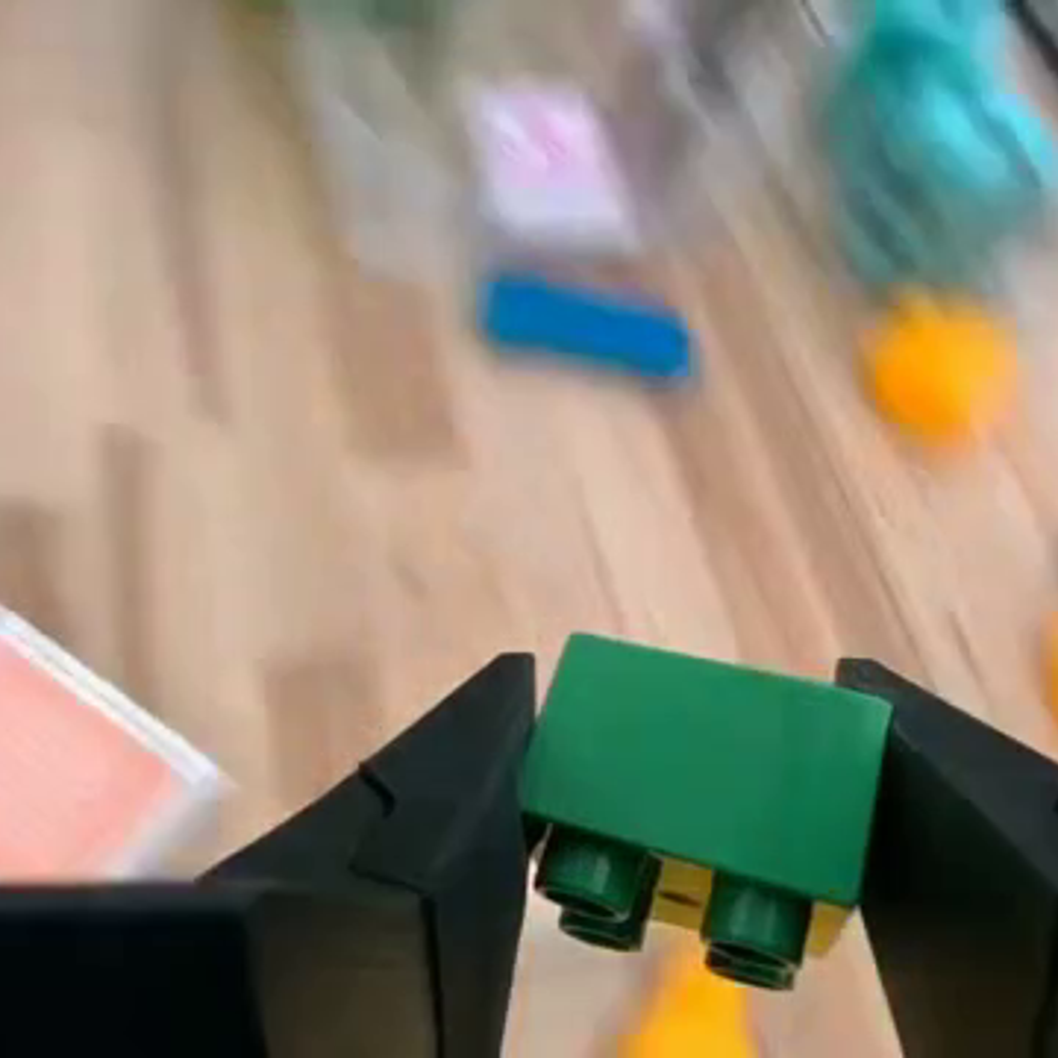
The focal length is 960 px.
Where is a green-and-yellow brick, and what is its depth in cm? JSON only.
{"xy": [703, 794], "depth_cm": 8.8}
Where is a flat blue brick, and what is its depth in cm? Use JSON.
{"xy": [580, 324], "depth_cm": 42.7}
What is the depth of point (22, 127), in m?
0.42
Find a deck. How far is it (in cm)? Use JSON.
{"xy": [16, 747], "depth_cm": 27.8}
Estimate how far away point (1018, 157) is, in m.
0.45
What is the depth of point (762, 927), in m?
0.09
